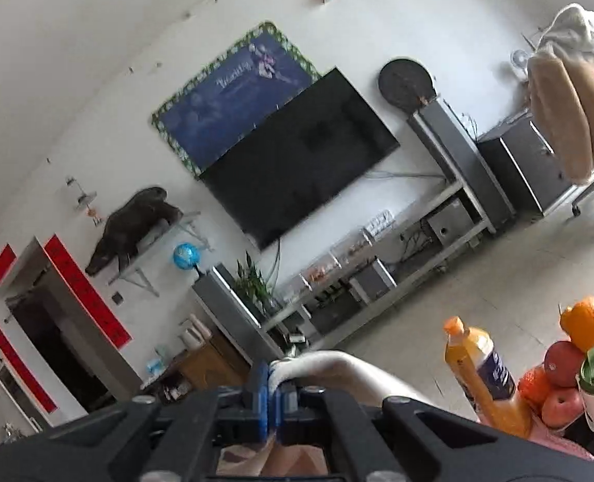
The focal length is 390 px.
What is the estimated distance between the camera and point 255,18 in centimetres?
245.1

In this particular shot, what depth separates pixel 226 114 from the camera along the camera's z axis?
8.381ft

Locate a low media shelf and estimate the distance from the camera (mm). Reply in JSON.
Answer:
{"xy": [376, 264], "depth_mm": 2369}

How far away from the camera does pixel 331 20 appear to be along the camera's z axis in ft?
7.877

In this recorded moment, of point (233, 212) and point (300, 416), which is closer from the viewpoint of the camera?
point (300, 416)

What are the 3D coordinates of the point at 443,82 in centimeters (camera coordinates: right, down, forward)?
(101.1, -110.6, 237.1)

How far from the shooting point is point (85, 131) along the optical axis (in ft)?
8.793

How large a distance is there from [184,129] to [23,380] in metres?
3.138

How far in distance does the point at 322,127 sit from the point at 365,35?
2.509 ft

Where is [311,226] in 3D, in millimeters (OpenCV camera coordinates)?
(99, -101, 2581)

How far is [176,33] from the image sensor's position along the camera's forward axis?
2.520 meters

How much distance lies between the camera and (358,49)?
240.9 cm

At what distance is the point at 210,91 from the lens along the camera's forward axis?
2.548 meters

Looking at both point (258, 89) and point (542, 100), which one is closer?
point (542, 100)

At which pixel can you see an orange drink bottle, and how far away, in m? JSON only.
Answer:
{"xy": [482, 372], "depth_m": 0.533}

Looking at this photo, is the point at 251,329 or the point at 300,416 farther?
the point at 251,329

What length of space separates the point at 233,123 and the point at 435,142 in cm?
134.5

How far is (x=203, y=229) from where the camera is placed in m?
2.662

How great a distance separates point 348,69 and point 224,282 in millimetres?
1673
